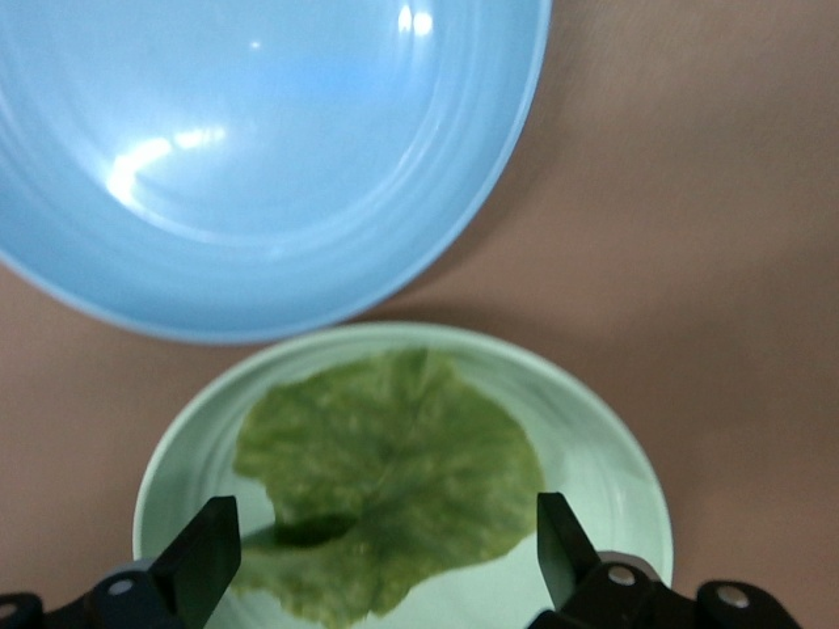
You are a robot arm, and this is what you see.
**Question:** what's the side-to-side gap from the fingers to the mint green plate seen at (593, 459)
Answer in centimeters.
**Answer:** right: 7.3

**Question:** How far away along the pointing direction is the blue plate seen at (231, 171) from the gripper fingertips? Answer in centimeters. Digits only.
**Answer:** 2.2

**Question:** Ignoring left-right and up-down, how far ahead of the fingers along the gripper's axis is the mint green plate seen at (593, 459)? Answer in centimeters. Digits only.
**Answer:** 2.0

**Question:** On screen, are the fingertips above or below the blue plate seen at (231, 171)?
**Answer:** below

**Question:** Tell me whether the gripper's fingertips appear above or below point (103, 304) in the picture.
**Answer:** below

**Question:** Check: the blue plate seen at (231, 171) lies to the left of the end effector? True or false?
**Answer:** true

